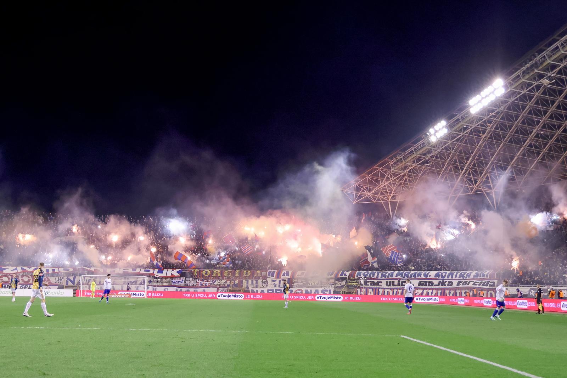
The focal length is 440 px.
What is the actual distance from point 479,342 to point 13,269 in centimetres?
5899

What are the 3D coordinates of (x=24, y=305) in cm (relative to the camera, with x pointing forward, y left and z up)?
(2725, 1593, -718)

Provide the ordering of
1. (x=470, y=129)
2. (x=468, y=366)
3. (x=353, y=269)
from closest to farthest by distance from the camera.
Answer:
(x=468, y=366) < (x=470, y=129) < (x=353, y=269)

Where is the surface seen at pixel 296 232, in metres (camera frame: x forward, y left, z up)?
(72.94, -2.07, -7.24)

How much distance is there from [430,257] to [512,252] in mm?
9267

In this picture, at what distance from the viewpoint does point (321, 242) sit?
69250mm

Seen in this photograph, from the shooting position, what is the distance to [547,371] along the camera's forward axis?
8344 mm

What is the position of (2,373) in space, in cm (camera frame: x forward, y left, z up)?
(694, 440, -290)

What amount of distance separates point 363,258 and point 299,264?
28.6 feet

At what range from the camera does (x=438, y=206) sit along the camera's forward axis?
6131cm

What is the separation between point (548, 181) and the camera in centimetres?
5000

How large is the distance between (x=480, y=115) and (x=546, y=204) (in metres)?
20.0

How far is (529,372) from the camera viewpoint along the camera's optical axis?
814 centimetres

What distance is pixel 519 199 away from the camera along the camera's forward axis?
180ft

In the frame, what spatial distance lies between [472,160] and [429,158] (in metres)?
4.85

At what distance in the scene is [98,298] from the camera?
43562 millimetres

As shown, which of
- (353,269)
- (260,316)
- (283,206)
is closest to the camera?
(260,316)

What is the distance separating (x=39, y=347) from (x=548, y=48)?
32.7m

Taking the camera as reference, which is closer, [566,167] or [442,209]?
[566,167]

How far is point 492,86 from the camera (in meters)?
34.2

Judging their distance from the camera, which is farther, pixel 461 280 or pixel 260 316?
pixel 461 280

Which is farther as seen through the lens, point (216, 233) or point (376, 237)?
point (216, 233)

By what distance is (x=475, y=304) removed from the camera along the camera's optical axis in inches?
1574
